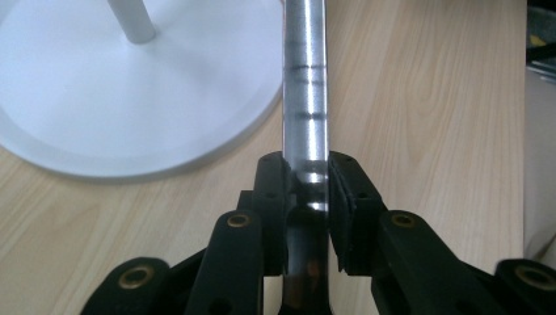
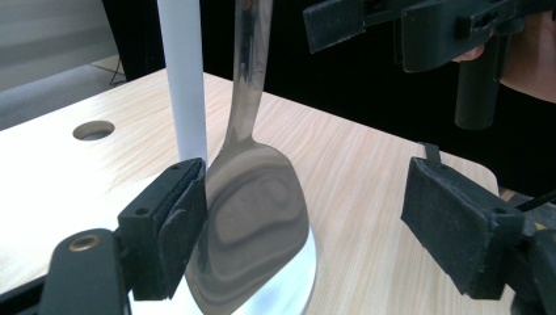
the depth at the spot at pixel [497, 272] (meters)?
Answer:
0.066 meters
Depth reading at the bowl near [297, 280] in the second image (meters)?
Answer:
0.240 meters
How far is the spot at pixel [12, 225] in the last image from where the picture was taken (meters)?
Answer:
0.263 meters
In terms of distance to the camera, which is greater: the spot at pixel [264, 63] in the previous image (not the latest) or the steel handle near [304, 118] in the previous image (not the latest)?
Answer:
the spot at pixel [264, 63] in the previous image (not the latest)
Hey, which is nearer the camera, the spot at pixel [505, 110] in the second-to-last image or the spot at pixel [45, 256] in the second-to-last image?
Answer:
the spot at pixel [45, 256] in the second-to-last image
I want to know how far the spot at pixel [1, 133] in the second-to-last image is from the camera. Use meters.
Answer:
0.160 meters
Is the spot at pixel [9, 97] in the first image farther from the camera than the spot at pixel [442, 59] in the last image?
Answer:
yep
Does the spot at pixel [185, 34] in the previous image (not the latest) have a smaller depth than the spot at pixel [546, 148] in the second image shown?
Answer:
yep
